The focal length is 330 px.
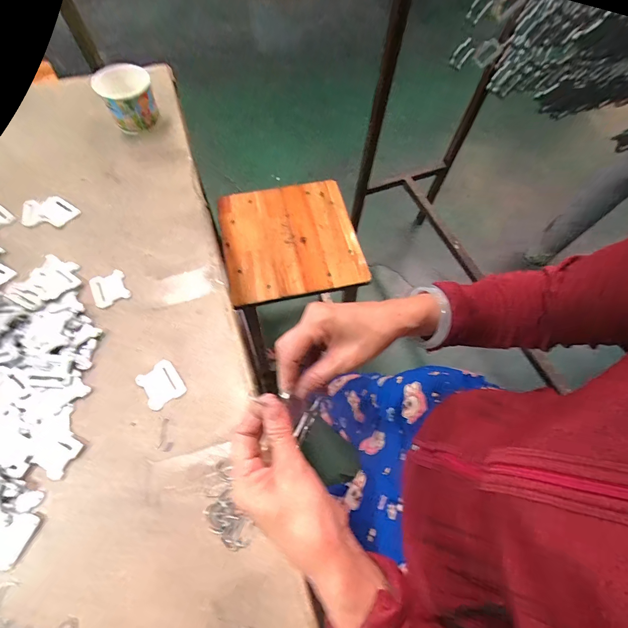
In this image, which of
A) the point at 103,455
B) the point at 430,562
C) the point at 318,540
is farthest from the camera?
the point at 103,455

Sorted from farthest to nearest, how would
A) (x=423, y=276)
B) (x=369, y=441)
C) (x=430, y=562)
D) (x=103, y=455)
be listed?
(x=423, y=276) > (x=369, y=441) > (x=103, y=455) > (x=430, y=562)

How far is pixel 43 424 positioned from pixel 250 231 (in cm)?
49.0

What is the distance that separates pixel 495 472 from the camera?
0.246 m

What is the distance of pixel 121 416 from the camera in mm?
407

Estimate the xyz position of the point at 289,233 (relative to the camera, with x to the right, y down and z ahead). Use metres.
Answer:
(-0.054, -0.180, 0.740)

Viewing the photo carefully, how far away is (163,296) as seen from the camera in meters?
0.479

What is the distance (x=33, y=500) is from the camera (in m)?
0.364

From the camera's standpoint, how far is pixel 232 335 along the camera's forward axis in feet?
1.485

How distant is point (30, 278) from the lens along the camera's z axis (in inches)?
18.74

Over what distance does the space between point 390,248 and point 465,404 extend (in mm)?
1208

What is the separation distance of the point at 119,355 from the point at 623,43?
3.126 ft

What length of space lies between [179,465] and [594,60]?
0.928m

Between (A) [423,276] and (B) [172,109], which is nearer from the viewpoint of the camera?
(B) [172,109]

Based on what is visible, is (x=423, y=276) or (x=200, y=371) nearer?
(x=200, y=371)

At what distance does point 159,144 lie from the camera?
601 mm

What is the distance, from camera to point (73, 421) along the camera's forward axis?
0.402 meters

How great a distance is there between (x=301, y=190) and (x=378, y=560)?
2.360 feet

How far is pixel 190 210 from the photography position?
0.528 metres

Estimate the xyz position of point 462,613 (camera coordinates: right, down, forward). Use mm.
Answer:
(133, 268, 297)

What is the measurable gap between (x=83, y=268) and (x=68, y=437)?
0.793 ft

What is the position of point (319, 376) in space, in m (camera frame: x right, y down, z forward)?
(0.005, 0.054, 0.284)

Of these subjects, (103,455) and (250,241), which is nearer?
(103,455)
